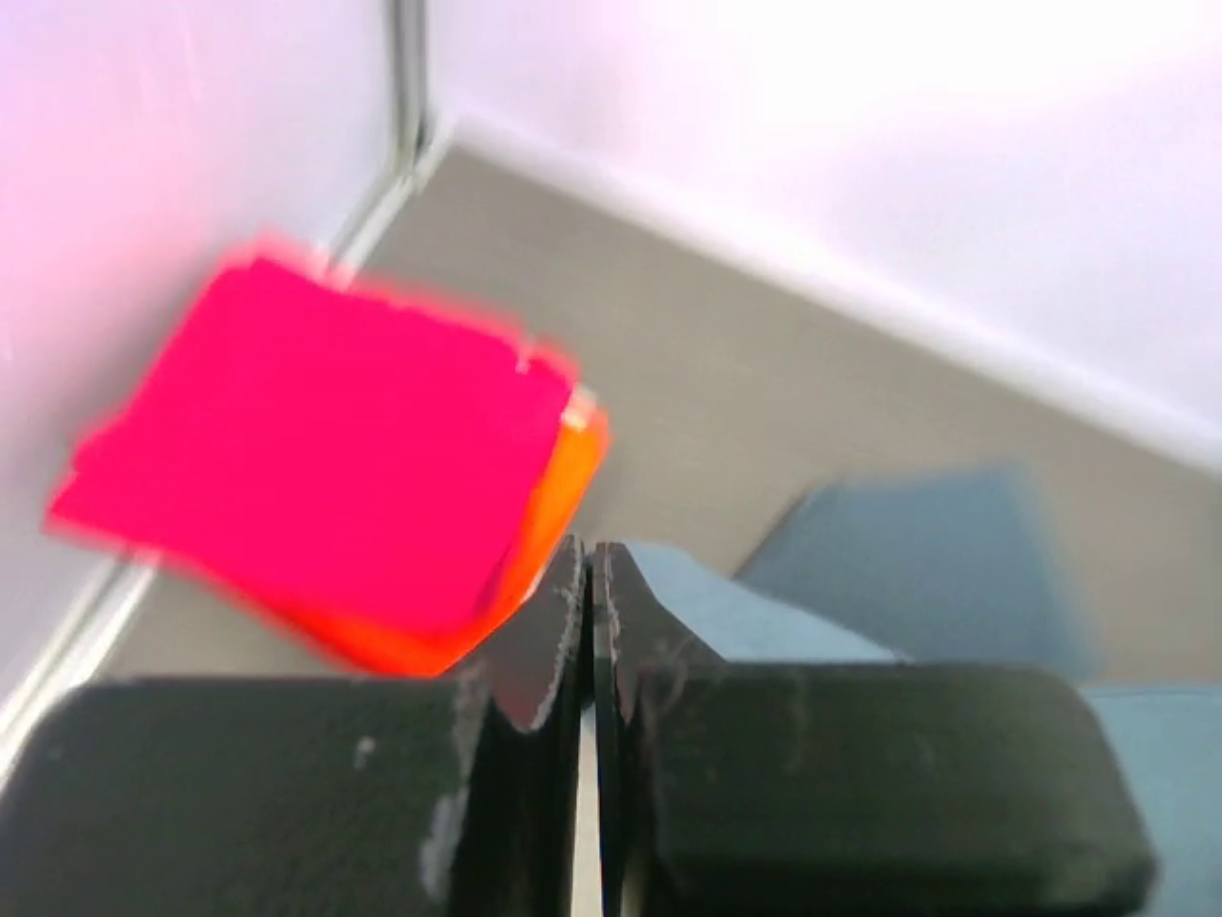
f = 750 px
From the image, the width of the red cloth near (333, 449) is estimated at 236 mm.
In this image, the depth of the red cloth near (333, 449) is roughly 443 mm.
